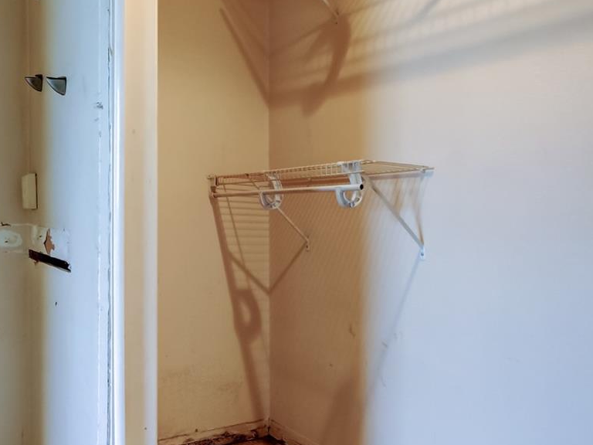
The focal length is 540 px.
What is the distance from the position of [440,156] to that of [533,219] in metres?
0.34

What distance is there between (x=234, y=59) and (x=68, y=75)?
3.62 ft

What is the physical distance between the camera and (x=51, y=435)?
5.34ft

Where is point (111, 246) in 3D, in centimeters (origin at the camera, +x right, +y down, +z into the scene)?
(-42, 5, 117)

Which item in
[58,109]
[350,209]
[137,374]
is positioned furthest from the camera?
[350,209]

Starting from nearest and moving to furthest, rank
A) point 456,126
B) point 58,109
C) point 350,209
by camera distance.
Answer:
point 58,109 < point 456,126 < point 350,209

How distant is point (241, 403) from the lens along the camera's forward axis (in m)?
2.49

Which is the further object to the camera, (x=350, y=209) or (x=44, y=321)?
(x=350, y=209)

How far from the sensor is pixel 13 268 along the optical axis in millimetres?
1813

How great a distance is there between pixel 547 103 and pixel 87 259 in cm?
129

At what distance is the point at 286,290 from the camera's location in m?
2.46

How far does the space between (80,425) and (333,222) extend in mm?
1230

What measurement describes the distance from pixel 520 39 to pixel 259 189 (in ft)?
3.49

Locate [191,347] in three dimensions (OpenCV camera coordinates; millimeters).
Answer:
(-466, 539, 2331)

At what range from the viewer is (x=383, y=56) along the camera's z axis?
6.60ft

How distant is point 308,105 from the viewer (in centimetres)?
231

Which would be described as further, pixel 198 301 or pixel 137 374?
pixel 198 301

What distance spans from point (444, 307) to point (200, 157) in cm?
113

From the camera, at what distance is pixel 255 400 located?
99.6 inches

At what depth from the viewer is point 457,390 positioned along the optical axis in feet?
6.00

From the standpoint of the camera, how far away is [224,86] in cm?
237

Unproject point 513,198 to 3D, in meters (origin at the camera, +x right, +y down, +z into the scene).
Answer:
(0.59, -0.07, 1.68)
